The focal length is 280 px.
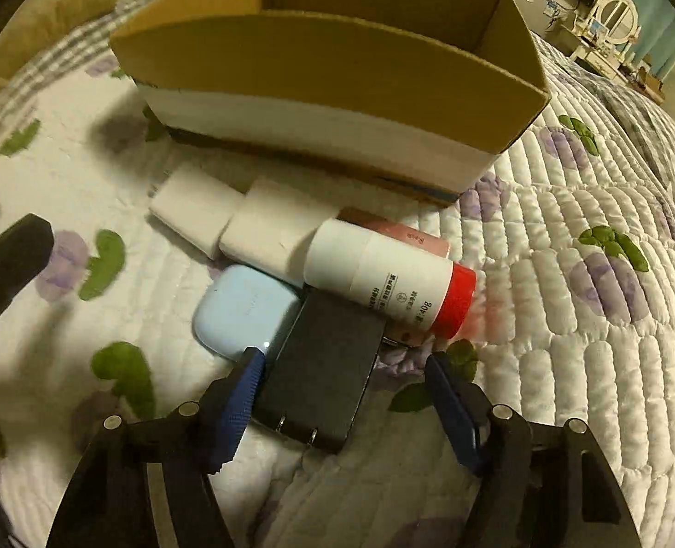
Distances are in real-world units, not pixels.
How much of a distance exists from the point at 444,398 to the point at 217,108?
16.9 cm

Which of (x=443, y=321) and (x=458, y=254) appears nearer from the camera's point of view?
(x=443, y=321)

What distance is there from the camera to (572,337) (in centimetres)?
8.6

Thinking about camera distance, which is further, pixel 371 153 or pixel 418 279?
pixel 371 153

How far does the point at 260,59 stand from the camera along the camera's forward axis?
0.09 metres

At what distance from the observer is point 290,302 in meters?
0.14

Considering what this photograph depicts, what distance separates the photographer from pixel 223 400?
74 mm

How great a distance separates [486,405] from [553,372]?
4.0 centimetres

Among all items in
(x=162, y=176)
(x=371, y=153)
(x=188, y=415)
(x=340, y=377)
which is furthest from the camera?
(x=162, y=176)

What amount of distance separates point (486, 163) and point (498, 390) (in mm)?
104

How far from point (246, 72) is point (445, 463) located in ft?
0.57

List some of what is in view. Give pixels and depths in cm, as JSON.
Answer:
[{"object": "quilt", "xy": [577, 384], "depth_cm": 7.3}, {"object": "cardboard box", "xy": [328, 85], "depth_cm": 9.9}, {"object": "black charger", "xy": [322, 366], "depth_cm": 10.4}]

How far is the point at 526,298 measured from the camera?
11.5 centimetres

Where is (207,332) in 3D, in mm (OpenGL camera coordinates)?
(-62, -28, -124)

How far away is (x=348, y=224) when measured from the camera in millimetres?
130

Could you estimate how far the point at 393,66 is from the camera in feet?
0.27

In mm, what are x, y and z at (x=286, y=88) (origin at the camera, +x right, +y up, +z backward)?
(-23, 82, -104)

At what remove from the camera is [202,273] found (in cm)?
14.6
